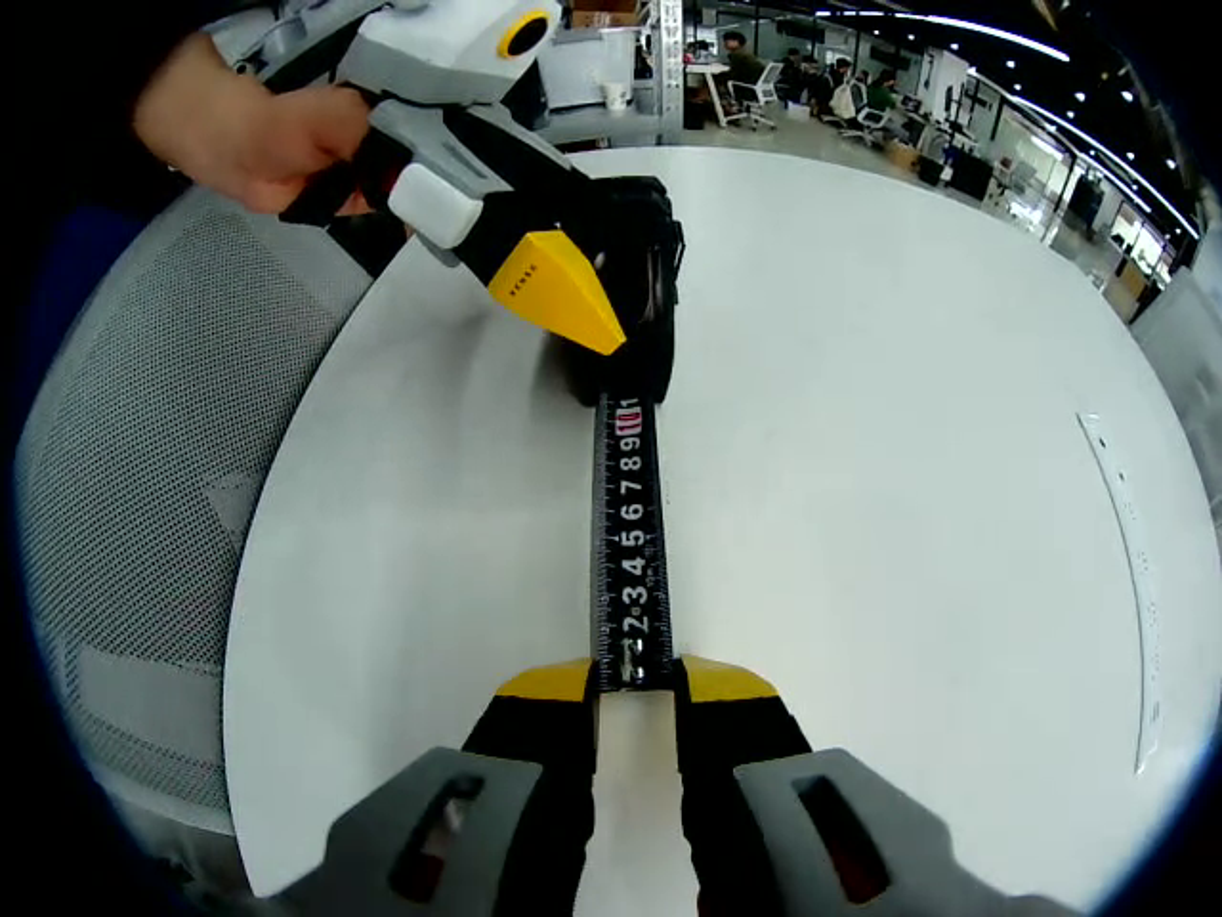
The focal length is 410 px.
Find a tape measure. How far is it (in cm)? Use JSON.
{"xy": [634, 648], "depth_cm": 11.5}
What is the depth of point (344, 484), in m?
0.17
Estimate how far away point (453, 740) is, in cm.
11.3
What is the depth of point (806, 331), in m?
0.20
